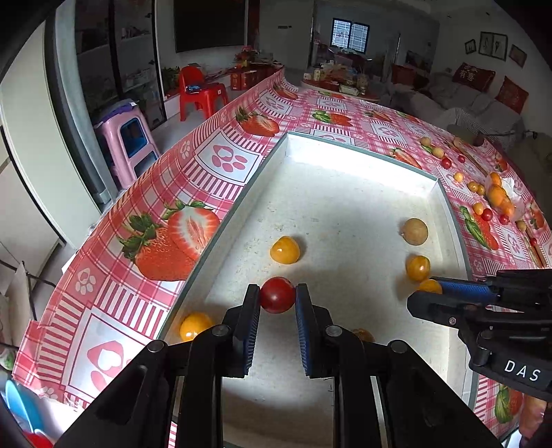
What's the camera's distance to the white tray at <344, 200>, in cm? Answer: It's about 21cm away.
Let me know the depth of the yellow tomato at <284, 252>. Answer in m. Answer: The depth is 0.15m.
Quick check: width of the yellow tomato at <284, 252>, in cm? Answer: Around 2cm, I'd say.
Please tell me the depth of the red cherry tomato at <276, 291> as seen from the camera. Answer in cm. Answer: 11cm, roughly.
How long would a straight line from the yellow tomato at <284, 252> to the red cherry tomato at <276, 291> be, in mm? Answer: Roughly 41mm in a straight line.
